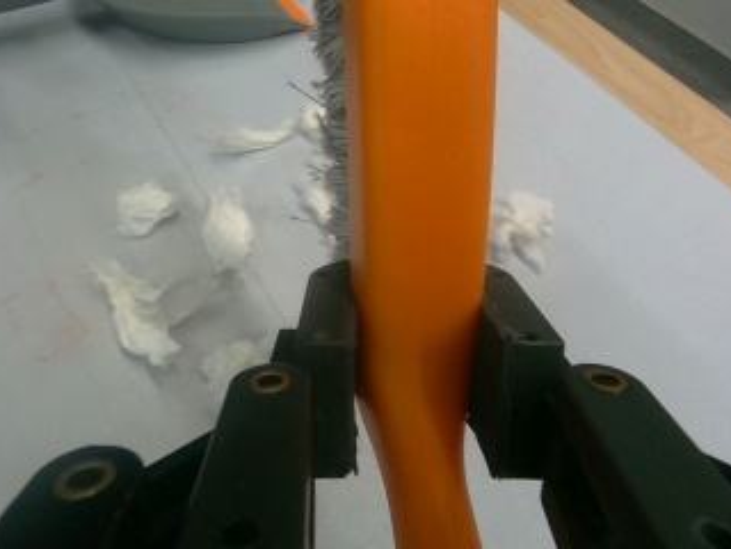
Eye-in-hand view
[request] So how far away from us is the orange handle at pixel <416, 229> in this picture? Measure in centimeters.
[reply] 8.0 centimeters
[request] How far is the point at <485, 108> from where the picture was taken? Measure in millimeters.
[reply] 77 millimeters
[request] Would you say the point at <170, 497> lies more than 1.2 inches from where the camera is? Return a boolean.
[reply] true
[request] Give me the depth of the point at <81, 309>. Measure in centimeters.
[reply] 24.9 centimeters
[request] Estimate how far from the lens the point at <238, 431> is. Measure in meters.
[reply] 0.061 meters
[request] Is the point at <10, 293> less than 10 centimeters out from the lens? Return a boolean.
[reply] false
